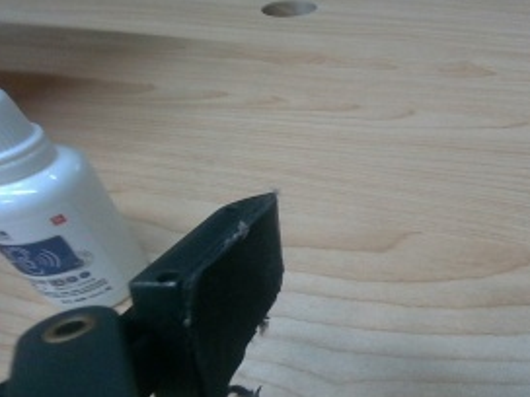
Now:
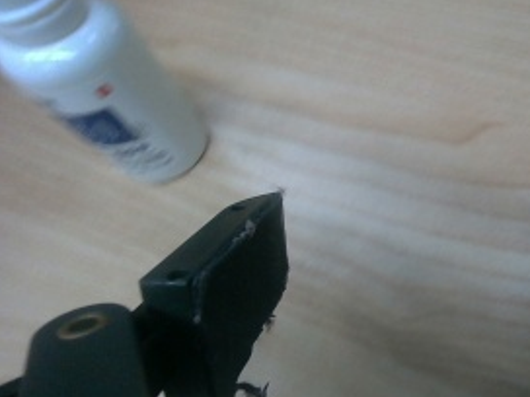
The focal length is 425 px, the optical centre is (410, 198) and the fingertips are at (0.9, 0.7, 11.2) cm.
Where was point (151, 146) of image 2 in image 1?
[90, 275]
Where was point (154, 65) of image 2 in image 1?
[108, 200]
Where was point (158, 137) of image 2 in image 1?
[100, 265]
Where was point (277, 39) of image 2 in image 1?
[217, 182]
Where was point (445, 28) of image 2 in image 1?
[363, 164]
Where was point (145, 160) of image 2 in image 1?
[81, 290]
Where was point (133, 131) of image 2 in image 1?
[75, 260]
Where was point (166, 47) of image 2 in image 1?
[113, 194]
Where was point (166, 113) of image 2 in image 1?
[111, 243]
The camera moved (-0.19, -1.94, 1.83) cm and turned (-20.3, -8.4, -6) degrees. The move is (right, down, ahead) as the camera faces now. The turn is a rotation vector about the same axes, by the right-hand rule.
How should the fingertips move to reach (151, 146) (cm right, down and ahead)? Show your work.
Same point in image 1: (90, 275)
Lens distortion: small
With the camera's turn undone = (90, 275) rotated by (20.3, 8.4, 6) degrees = (177, 94)
Shift in y = 94 - 146 = -52 px
Pixels from centre = 94 - 198 = -104 px
Depth = (focal length * move down - pixels from centre * move ahead) / shift = (425 * (-1.94) - (-104) * 1.83) / (-52) = (-824.5 - (-190.32)) / (-52) = -634.18 / (-52) = 12.2 cm
Right of the camera = (x - centre x) * depth / focal length = (151 - 410) * 12.2 / 425 = -7.4 cm
Down from the camera = (y - centre y) * depth / focal length = (146 - 198) * 12.2 / 425 = -1.5 cm
Offset = (right, down, depth) - fingertips = (-7.4, -1.5, 12.2) - (0.9, 0.7, 11.2) = (-8.3, -2.2, 1.0) cm
Would closing now pinch that exact spot? no
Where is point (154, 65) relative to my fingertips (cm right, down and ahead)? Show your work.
Same point in image 1: (108, 200)
Lens distortion: small
With the camera's turn undone = (108, 200) rotated by (20.3, 8.4, 6) degrees = (185, 21)
Shift in y = 21 - 65 = -44 px
Pixels from centre = 21 - 198 = -177 px
Depth = (focal length * move down - pixels from centre * move ahead) / shift = (425 * (-1.94) - (-177) * 1.83) / (-44) = (-824.5 - (-323.91)) / (-44) = -500.59 / (-44) = 11.4 cm
Right of the camera = (x - centre x) * depth / focal length = (154 - 410) * 11.4 / 425 = -6.9 cm
Down from the camera = (y - centre y) * depth / focal length = (65 - 198) * 11.4 / 425 = -3.6 cm
Offset = (right, down, depth) - fingertips = (-6.9, -3.6, 11.4) - (0.9, 0.7, 11.2) = (-7.8, -4.3, 0.2) cm
Would closing now pinch that exact spot? no
